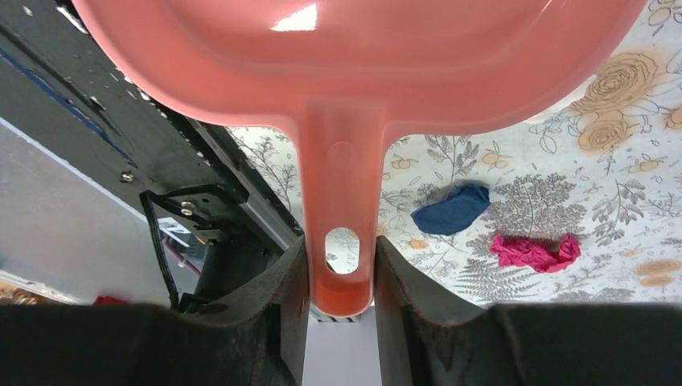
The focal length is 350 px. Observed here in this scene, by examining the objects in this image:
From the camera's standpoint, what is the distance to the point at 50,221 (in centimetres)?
38.5

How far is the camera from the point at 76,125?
0.246 m

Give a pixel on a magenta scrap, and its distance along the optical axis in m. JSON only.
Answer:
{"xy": [535, 251], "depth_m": 0.330}

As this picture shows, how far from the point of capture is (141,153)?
269 millimetres

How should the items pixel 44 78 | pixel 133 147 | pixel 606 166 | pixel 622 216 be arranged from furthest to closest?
pixel 622 216, pixel 133 147, pixel 606 166, pixel 44 78

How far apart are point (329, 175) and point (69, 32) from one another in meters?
0.185

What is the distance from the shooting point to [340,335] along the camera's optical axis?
612 mm

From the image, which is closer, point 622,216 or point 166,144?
point 166,144

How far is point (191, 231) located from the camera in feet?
1.174

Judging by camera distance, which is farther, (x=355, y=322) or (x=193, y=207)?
(x=355, y=322)

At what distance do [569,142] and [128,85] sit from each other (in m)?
0.285

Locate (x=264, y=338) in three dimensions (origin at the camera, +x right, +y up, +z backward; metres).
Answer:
(-0.014, -0.025, -0.060)

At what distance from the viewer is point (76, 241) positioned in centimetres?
42.6

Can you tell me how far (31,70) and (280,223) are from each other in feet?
0.714

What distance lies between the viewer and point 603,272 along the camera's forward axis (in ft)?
1.238

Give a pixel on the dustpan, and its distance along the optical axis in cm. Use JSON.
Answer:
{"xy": [342, 104], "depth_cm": 10.3}

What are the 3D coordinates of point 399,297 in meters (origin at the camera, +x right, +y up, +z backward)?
(0.012, -0.023, -0.079)

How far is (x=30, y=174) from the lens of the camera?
30.5cm

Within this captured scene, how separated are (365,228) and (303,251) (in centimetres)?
2.3
